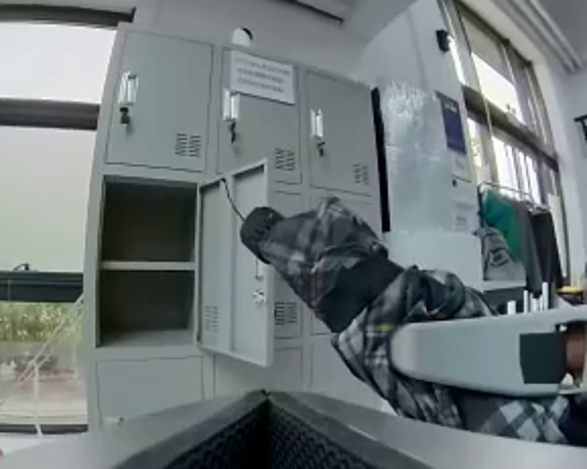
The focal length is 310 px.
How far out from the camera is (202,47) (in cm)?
85.3

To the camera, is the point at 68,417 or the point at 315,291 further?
the point at 68,417

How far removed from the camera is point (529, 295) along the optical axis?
2021mm

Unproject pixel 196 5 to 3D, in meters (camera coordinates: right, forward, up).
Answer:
(-0.488, 1.370, 1.228)

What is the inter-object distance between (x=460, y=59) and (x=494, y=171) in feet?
4.248

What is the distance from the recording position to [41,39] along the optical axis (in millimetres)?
1262

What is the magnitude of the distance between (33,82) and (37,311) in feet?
4.055

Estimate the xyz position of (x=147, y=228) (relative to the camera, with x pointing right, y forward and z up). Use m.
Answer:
(-0.560, 1.097, 0.027)

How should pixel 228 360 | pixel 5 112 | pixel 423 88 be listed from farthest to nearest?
pixel 423 88
pixel 5 112
pixel 228 360

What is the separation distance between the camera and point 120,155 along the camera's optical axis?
0.708 m

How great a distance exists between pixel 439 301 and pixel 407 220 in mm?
1125

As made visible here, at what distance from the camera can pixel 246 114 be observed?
897 millimetres

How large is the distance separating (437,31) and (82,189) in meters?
3.098

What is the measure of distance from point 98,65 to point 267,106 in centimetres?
123.5

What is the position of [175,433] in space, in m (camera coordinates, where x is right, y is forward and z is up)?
(-0.031, 0.070, -0.054)

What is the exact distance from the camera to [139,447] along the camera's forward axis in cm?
6.1

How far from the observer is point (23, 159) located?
1.191 meters

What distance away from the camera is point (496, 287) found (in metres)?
1.682

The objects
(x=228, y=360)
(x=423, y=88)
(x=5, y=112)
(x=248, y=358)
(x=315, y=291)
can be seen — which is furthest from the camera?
(x=423, y=88)

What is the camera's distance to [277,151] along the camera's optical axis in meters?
0.931

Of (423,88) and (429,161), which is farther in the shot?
(423,88)

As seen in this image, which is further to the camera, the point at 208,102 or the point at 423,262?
the point at 423,262

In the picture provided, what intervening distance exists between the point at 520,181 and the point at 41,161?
15.230 ft
